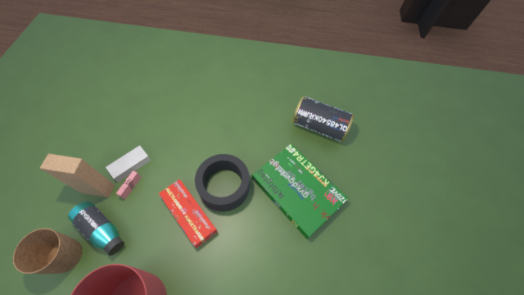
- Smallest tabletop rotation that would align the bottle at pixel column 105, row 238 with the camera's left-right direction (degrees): 39°
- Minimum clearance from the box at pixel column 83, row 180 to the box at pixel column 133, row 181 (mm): 23 mm
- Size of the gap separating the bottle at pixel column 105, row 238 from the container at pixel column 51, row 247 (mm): 16 mm
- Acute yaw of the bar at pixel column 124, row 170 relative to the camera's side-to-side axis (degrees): 42°
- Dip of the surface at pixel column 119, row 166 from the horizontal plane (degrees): 0°
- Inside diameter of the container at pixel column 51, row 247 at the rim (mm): 65 mm
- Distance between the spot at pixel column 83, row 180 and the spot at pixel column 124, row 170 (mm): 92 mm
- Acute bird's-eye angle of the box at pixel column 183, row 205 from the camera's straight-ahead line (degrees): 43°
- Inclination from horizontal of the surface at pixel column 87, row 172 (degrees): 90°
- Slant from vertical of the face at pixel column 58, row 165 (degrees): 89°
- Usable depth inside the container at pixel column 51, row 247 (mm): 72 mm
